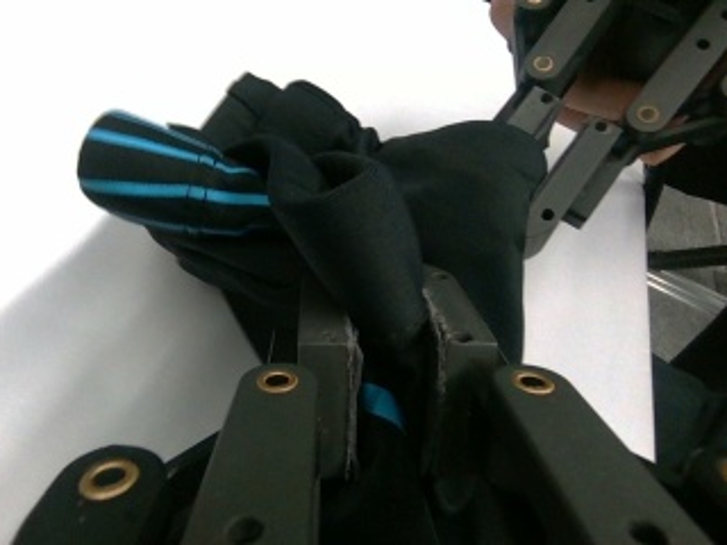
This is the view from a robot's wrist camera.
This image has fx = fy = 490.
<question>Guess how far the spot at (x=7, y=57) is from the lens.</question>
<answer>about 23cm</answer>
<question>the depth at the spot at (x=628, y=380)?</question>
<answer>about 22cm</answer>
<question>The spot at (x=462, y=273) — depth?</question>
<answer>about 11cm</answer>
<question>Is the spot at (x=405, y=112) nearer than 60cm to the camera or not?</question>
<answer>yes</answer>
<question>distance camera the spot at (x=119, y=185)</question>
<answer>about 9cm</answer>
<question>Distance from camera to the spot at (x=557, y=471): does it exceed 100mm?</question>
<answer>no</answer>
